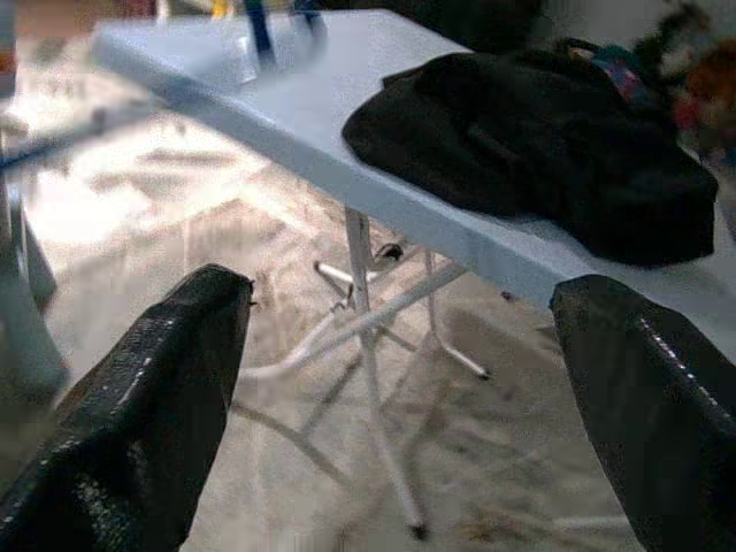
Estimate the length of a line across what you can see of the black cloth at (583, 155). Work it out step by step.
Actual size ≈ 30.5 cm
Edge pixels: (384, 86), (713, 201)
Size in the image = √((713 - 384)² + (201 - 86)²) = 349 px
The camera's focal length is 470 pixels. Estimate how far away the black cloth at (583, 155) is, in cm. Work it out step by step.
Depth = focal length · actual size / size in the image = 470 · 30.5 / 349 = 41.1 cm
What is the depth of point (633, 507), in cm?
7.5
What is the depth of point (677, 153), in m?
0.408
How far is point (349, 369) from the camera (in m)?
1.168
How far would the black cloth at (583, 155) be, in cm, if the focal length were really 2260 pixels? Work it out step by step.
Depth = focal length · actual size / size in the image = 2260 · 30.5 / 349 = 197.5 cm
